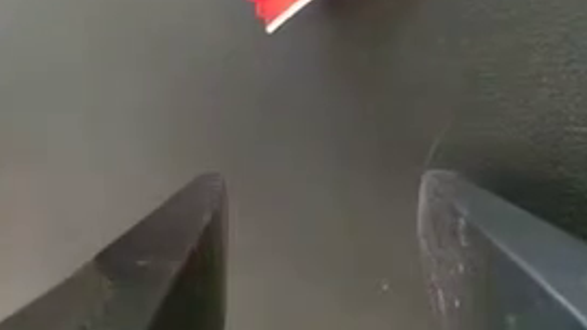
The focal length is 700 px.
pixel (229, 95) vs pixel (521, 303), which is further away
pixel (229, 95)
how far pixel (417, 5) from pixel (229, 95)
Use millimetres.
54
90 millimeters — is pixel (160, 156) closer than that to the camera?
no
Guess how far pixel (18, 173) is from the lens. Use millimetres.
251
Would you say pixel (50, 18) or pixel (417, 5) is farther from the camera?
pixel (50, 18)
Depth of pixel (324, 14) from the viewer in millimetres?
131
